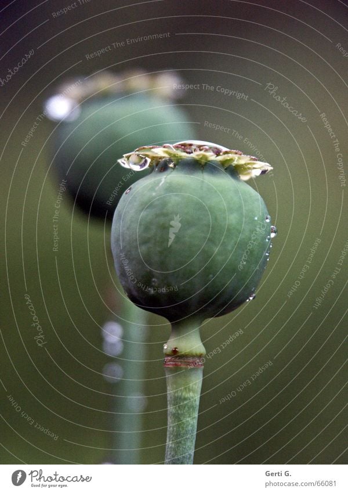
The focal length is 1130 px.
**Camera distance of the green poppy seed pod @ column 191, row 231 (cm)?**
About 28.3 cm.

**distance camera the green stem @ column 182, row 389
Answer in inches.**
That's 11.4 in.

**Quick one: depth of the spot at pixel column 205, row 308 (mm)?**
That's 293 mm.

